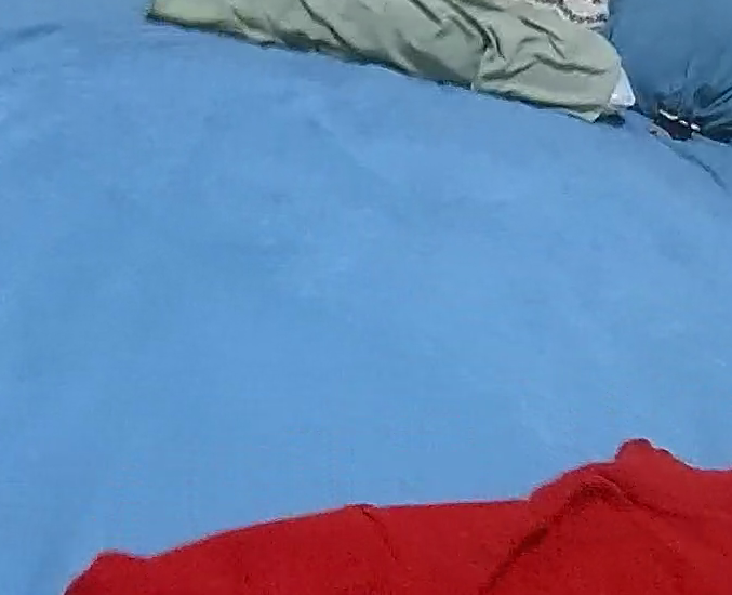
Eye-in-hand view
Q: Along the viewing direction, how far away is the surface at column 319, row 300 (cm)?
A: Roughly 33.3 cm
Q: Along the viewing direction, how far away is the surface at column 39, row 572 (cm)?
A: Roughly 16.9 cm
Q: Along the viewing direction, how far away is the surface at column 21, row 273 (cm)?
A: Roughly 29.4 cm
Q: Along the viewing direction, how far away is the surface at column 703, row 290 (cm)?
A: Roughly 50.6 cm
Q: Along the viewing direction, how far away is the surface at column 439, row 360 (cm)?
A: Roughly 31.4 cm
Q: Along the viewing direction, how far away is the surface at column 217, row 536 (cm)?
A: Roughly 19.2 cm
